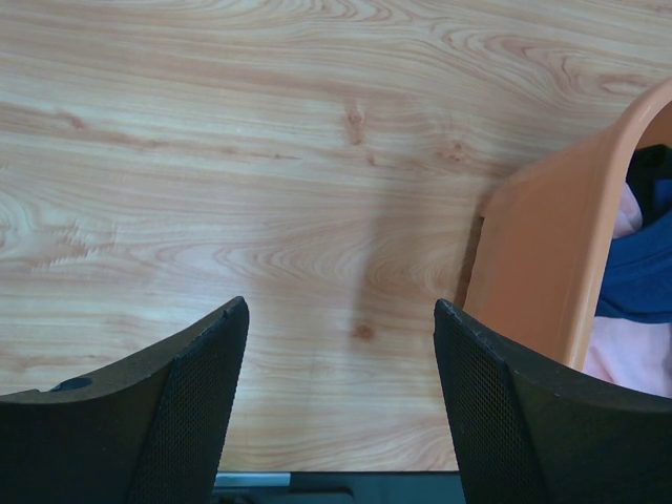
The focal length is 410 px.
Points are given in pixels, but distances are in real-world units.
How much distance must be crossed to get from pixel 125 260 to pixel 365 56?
249mm

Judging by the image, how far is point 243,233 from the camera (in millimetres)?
320

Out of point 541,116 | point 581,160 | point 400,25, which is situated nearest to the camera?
point 581,160

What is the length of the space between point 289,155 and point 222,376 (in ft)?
0.776

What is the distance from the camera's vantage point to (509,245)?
0.279 meters

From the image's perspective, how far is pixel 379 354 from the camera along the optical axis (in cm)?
33.9

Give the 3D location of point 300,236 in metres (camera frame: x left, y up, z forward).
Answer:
(0.034, 0.015, 0.327)

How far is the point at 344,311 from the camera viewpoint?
33.4cm

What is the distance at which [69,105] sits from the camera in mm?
297

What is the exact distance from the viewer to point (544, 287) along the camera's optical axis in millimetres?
218

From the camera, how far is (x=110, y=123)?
302 mm

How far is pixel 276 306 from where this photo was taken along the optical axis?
32.4 cm

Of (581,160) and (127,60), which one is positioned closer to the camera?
(581,160)

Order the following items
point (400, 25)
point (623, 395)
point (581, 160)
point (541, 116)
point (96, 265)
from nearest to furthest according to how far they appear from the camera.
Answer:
point (623, 395)
point (581, 160)
point (96, 265)
point (400, 25)
point (541, 116)

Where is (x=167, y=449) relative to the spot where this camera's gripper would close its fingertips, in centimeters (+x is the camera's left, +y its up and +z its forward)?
(3.5, -1.9, -6.7)

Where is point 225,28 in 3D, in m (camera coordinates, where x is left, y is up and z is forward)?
(0.092, 0.176, 0.316)

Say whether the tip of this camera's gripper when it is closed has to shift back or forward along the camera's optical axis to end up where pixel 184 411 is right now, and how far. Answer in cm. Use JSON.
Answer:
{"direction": "back", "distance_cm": 5.8}

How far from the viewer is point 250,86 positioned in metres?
0.319

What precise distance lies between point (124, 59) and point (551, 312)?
0.336 m

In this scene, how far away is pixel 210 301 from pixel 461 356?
9.49 inches

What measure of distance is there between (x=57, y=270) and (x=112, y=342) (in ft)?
0.217

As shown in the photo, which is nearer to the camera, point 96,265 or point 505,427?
point 505,427

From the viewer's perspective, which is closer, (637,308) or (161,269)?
(637,308)

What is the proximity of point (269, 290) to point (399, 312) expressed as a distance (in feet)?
0.356

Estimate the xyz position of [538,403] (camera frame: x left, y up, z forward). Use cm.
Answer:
(-3.4, -2.6, 7.2)

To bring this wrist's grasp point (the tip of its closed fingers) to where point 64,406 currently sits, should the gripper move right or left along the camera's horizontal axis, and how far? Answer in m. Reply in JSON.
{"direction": "left", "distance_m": 0.035}

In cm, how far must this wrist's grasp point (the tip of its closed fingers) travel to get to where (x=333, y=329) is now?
18.8
